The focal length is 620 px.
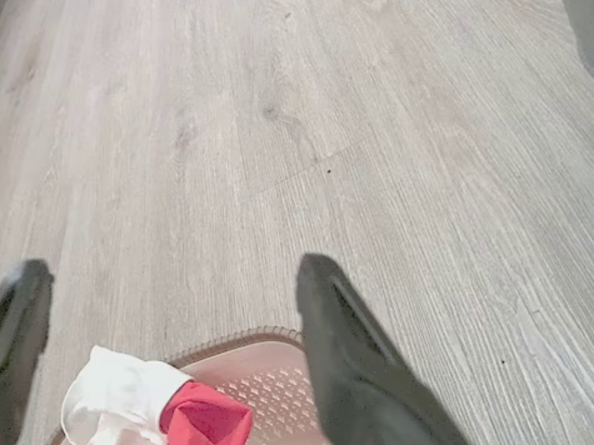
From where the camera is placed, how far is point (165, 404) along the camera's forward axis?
534 mm

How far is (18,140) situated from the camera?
4.823ft

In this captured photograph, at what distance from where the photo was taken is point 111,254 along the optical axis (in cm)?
97.7

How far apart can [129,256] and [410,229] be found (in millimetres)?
442

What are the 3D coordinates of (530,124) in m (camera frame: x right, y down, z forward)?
(0.245, -0.106, 0.726)

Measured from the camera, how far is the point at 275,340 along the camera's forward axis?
52.7 centimetres

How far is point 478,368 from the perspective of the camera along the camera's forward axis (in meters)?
0.596

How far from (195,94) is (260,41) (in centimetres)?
15.2

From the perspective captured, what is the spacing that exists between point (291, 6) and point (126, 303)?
62.6cm

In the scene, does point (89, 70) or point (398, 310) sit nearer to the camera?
point (398, 310)

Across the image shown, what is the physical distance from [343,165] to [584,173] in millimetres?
274

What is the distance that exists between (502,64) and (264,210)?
33.9cm

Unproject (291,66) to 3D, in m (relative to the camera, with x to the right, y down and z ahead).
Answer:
(-0.009, -0.253, 1.029)

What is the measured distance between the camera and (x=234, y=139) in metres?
0.992

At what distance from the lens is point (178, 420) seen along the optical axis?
514mm

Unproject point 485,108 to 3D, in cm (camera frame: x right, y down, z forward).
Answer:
(21.2, -13.2, 77.1)

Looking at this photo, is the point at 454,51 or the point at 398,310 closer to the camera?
the point at 398,310

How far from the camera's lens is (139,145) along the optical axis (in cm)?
113.8

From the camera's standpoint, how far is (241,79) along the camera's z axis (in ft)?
3.562

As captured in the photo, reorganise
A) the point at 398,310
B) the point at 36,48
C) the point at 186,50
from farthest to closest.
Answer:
the point at 36,48 → the point at 186,50 → the point at 398,310

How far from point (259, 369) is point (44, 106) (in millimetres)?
1213

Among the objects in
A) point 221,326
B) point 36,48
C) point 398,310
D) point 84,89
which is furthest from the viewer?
point 36,48

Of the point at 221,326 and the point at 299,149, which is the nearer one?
the point at 221,326
